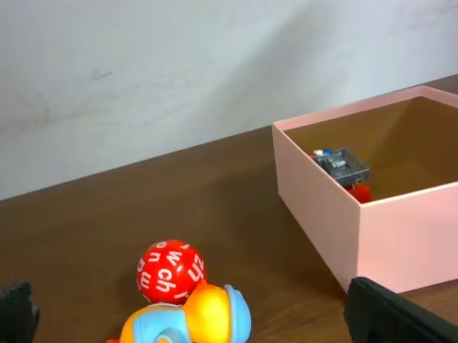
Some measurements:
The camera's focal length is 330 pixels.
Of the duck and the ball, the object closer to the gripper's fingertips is the duck.
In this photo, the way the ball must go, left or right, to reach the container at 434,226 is right.
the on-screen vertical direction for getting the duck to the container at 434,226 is up
